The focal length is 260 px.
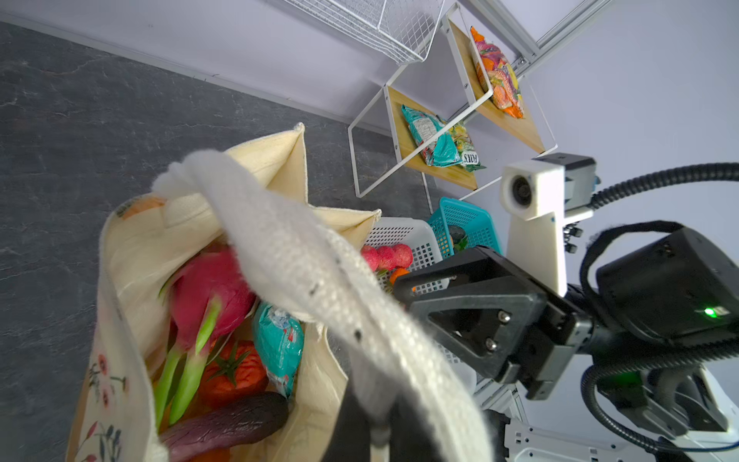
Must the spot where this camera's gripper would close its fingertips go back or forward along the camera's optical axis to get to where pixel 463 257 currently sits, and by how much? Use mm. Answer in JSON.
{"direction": "forward", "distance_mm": 112}

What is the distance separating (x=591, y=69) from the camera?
64.0 centimetres

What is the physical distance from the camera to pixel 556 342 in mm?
159

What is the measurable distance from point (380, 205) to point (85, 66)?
57.8 centimetres

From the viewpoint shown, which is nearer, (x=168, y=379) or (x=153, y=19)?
(x=168, y=379)

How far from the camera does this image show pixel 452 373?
6.9cm

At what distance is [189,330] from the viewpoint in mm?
266

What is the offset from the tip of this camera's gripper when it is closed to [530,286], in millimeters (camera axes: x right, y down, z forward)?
(102, -15, 73)

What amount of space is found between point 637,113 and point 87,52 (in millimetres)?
1062

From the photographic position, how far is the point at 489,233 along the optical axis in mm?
812

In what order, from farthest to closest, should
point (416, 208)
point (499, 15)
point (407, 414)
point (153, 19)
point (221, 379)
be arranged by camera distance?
point (416, 208) → point (499, 15) → point (153, 19) → point (221, 379) → point (407, 414)

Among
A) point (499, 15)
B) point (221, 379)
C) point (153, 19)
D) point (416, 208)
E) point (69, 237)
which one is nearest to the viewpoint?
point (221, 379)

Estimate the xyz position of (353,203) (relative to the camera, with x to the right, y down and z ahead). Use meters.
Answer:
(-0.049, -0.055, 0.636)

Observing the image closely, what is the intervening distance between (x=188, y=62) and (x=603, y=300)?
0.704 m

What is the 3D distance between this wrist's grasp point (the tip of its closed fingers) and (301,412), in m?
0.249

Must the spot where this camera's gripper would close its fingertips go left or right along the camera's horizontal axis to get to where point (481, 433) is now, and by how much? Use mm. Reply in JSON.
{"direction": "right", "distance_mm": 29}

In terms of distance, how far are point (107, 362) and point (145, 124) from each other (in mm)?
411

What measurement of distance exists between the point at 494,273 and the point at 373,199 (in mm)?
506

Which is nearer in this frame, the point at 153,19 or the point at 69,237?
the point at 69,237

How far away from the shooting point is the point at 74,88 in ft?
1.251

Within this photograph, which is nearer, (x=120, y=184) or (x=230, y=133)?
(x=120, y=184)

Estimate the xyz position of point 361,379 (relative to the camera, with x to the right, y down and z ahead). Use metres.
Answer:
(-0.003, 0.038, 0.070)

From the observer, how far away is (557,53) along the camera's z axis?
2.249 ft

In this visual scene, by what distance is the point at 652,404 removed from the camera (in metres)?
0.197

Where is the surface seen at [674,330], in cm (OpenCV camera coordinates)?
(20.0, 6.4, 17.2)

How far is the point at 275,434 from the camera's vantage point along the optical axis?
0.945 ft

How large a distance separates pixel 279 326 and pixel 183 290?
0.109m
